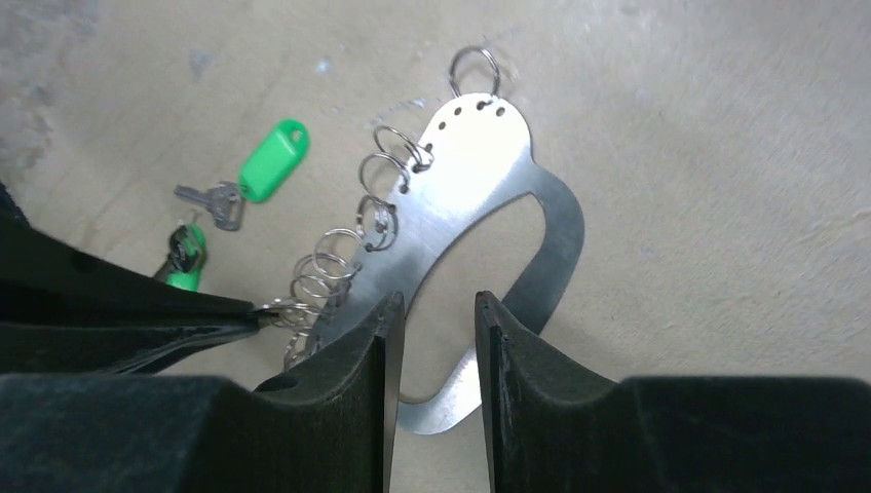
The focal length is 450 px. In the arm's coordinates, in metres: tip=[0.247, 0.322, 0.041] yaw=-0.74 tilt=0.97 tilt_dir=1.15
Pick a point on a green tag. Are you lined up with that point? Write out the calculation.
Green tag: at (276, 156)
Spot straight below the gripper: (474, 291)
Error right in the image ≈ -0.099 m
Error up in the image ≈ 0.063 m
Image right, in the arm's axes = (cos(yaw), sin(yaw)) = (cos(-0.74), sin(-0.74)) = (0.738, -0.674)
Image up, in the arm's axes = (-sin(yaw), cos(yaw)) = (0.674, 0.738)
Move = error right × image right + error up × image up = -0.099 × (0.738, -0.674) + 0.063 × (0.674, 0.738) = (-0.031, 0.113) m
New position = tip + move = (0.247, 0.322) + (-0.031, 0.113) = (0.216, 0.435) m
Distance to move = √((-0.031)² + 0.113²) = 0.117 m
Lined up (within 0.02 m)? 0.117 ≥ 0.02, so no
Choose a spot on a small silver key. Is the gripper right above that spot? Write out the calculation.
Small silver key: at (222, 200)
Spot straight below the gripper: (474, 291)
Error right in the image ≈ -0.138 m
Error up in the image ≈ 0.042 m
Image right, in the arm's axes = (cos(yaw), sin(yaw)) = (cos(-0.74), sin(-0.74)) = (0.738, -0.674)
Image up, in the arm's axes = (-sin(yaw), cos(yaw)) = (0.674, 0.738)
Move = error right × image right + error up × image up = -0.138 × (0.738, -0.674) + 0.042 × (0.674, 0.738) = (-0.074, 0.124) m
New position = tip + move = (0.247, 0.322) + (-0.074, 0.124) = (0.173, 0.446) m
Distance to move = √((-0.074)² + 0.124²) = 0.144 m
Lined up (within 0.02 m)? 0.144 ≥ 0.02, so no
